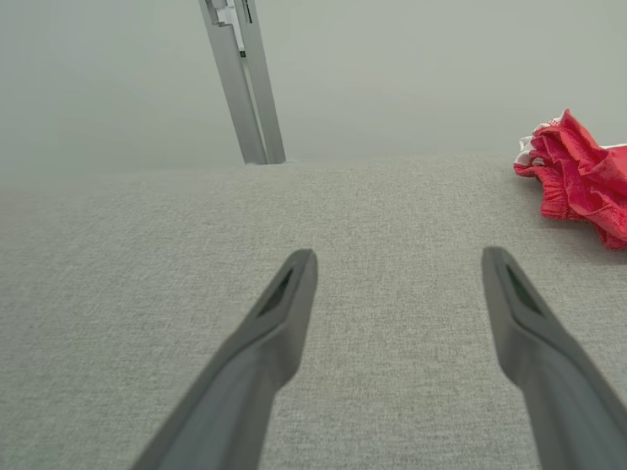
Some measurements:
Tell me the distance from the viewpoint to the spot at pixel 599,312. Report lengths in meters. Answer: I'd say 0.211 m.
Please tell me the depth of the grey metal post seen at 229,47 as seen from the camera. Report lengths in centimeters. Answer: Roughly 66.9 cm from the viewpoint.
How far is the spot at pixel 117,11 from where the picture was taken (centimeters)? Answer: Maybe 66.2 cm.
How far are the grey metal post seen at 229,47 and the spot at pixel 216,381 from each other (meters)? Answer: Approximately 0.685 m.
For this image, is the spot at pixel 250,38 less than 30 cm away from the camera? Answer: no
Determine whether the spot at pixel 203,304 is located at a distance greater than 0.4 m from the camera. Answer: no
